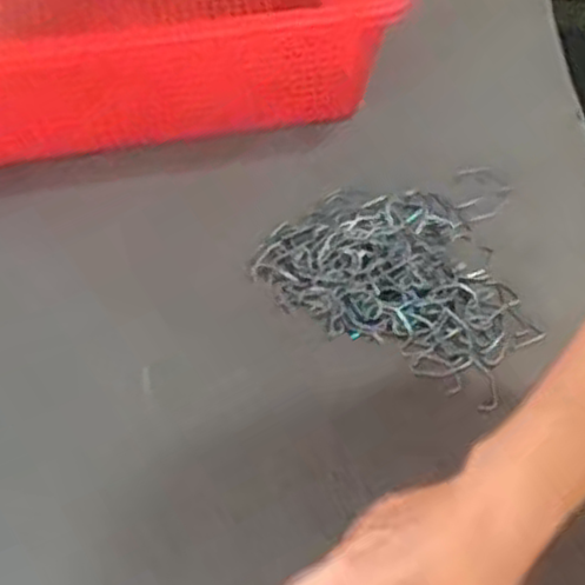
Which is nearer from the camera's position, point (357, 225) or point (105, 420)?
point (105, 420)

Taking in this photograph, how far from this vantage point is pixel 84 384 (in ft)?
1.65

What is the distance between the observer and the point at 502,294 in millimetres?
543

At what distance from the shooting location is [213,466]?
493 millimetres

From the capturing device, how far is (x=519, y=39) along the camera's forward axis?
88.8 centimetres

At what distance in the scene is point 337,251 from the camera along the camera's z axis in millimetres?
557

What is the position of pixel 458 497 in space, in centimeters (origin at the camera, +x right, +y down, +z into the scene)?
(6.8, 8.3, 33.6)

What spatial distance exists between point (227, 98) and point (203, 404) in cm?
23.1

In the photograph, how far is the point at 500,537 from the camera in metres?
0.32

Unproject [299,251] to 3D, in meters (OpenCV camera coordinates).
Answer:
(0.006, -0.027, 0.565)

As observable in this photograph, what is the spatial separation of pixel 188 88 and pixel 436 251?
0.667ft

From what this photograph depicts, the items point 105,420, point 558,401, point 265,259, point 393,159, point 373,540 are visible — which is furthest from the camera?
point 393,159

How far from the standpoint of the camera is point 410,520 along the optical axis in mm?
348

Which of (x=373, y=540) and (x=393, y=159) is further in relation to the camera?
(x=393, y=159)

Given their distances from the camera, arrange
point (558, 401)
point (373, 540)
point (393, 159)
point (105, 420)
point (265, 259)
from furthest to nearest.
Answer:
point (393, 159) > point (265, 259) > point (105, 420) > point (373, 540) > point (558, 401)

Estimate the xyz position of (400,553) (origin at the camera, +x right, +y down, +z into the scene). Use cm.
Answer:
(4.5, 10.7, 34.0)

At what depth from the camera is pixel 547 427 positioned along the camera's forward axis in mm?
318

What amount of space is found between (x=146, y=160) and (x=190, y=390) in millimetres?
209

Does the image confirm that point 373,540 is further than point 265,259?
No

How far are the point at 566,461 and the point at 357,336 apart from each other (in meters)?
0.22

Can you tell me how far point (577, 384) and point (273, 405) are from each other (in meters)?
0.23

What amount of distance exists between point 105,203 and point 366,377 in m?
0.25

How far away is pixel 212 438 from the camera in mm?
498
